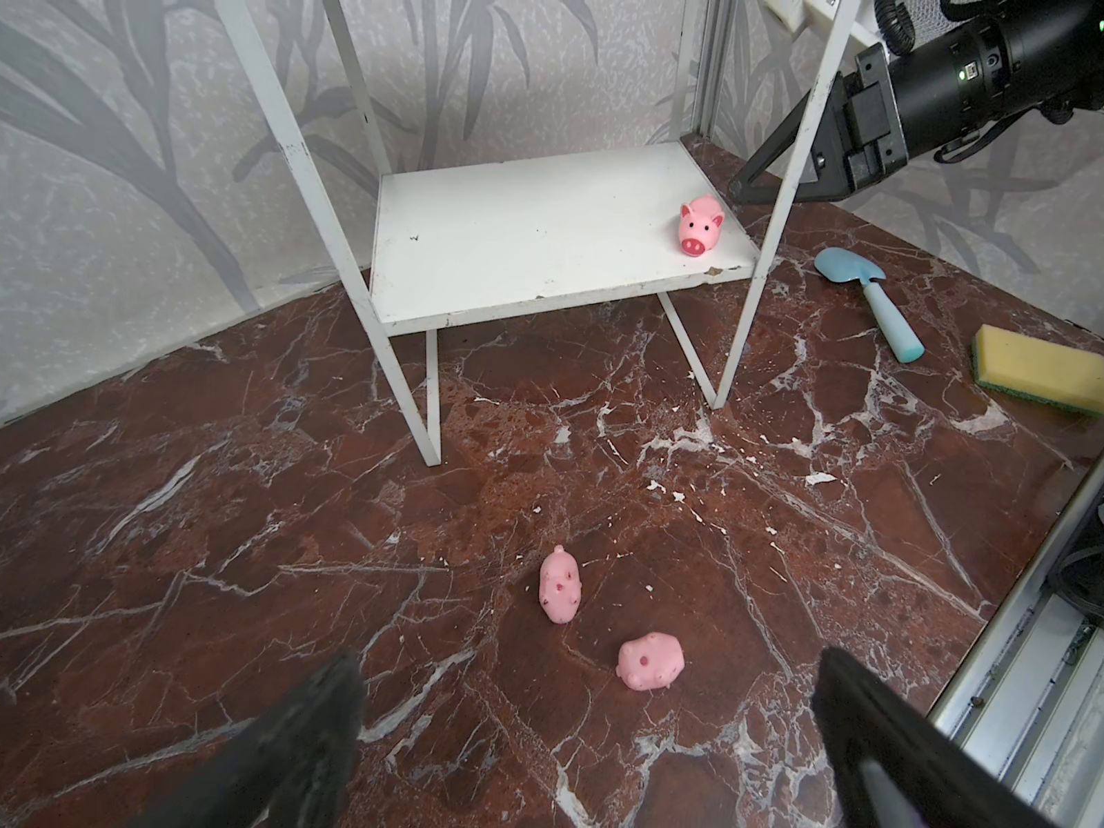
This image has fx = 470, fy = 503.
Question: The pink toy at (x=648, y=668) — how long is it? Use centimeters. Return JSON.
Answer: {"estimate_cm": 4.5}

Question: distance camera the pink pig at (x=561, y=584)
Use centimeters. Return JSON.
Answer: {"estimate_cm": 34.3}

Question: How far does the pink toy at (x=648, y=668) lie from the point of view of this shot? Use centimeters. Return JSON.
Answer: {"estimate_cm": 31.5}

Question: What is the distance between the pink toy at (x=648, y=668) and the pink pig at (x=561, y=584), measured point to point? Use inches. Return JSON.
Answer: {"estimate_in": 3.1}

